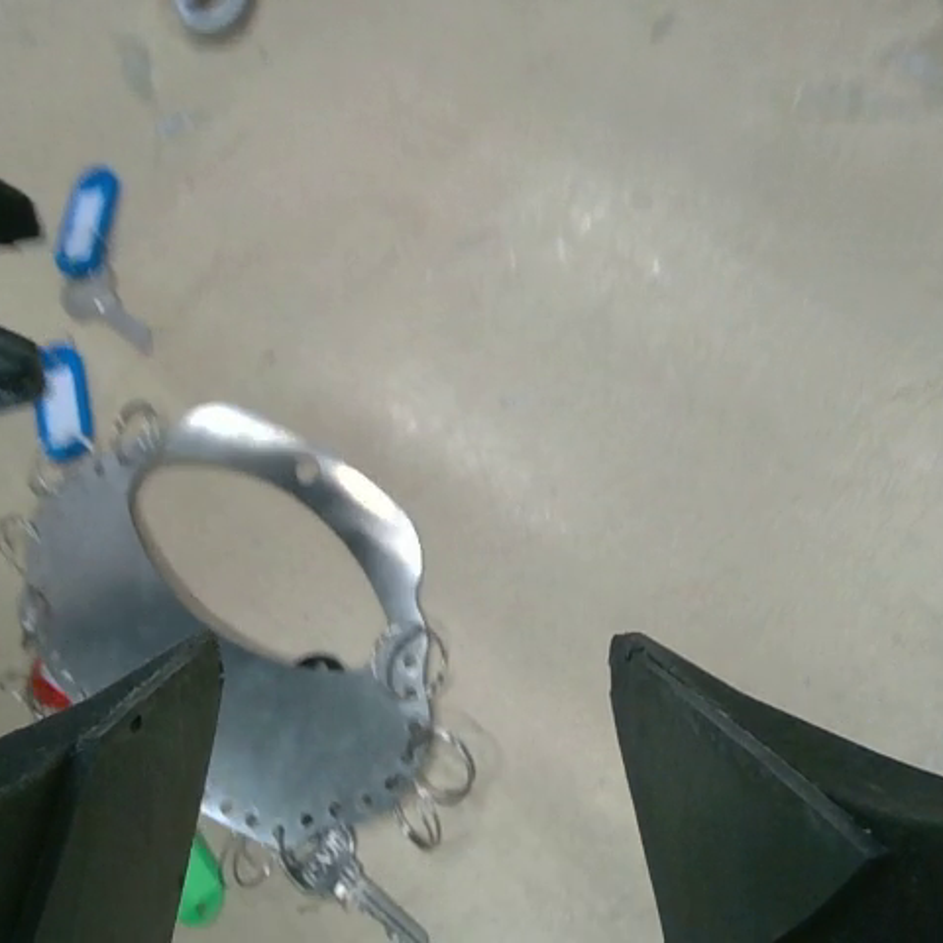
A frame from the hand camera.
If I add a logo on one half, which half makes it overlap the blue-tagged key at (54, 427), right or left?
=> Left.
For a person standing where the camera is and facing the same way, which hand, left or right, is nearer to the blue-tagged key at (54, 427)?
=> Left.
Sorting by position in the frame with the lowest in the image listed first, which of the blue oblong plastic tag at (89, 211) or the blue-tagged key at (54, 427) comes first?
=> The blue-tagged key.
